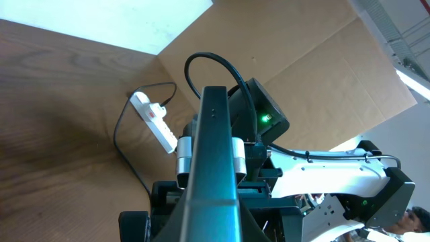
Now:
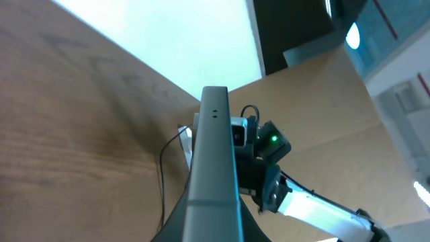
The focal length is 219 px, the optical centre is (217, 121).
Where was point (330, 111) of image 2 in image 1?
[298, 20]
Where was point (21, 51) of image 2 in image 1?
out of view
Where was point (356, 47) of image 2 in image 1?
out of view
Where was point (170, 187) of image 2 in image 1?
[136, 169]
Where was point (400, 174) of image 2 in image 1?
[383, 68]
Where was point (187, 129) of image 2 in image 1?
[139, 94]
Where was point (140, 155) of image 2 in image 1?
[77, 152]
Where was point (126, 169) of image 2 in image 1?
[58, 178]
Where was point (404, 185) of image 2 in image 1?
[388, 79]
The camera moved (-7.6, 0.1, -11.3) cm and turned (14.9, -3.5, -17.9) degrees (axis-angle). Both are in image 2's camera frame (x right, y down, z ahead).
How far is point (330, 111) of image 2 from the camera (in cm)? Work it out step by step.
Same point in image 1: (298, 20)
Lens distortion: small
With the camera's turn undone = (298, 20) rotated by (-14.9, 3.5, 17.9) degrees = (325, 110)
Parallax in x = 325 - 330 = -5 px, too small to triangulate
Depth: about 105.4 cm
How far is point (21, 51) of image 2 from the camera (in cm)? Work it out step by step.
Same point in image 1: out of view, so can't triangulate
Depth: about 31.9 cm
